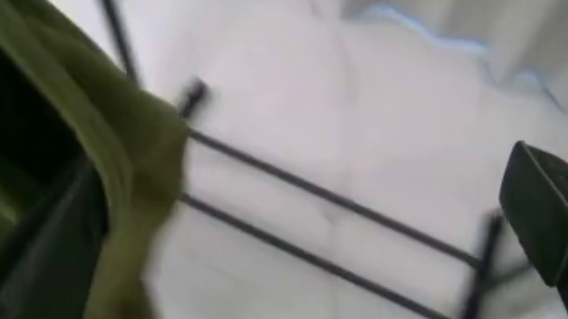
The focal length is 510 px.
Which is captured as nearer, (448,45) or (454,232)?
(454,232)

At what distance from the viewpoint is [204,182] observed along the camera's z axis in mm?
1107

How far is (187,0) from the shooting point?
137.9 centimetres

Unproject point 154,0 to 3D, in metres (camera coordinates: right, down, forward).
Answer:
(-0.349, -0.426, 1.375)

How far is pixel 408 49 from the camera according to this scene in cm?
131.9

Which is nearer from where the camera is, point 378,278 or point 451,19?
point 378,278

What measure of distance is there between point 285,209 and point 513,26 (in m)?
0.680

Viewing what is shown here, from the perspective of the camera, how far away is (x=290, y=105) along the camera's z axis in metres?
1.219

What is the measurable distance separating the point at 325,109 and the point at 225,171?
28.2 cm

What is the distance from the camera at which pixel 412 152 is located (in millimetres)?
1159

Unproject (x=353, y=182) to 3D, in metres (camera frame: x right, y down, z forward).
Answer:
(0.150, 0.051, 1.116)

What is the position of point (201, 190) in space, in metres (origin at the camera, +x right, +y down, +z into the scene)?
(-0.178, 0.067, 1.098)

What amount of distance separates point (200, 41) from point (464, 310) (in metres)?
0.876

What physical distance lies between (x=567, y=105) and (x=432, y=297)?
0.591m

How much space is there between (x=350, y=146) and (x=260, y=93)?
252 mm

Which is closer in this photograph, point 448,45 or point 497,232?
point 497,232

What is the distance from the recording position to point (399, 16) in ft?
4.391

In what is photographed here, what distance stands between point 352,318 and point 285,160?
1.207 ft

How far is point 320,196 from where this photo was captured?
3.586 ft

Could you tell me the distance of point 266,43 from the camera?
51.67 inches

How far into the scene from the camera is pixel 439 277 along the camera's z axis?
101.1 cm
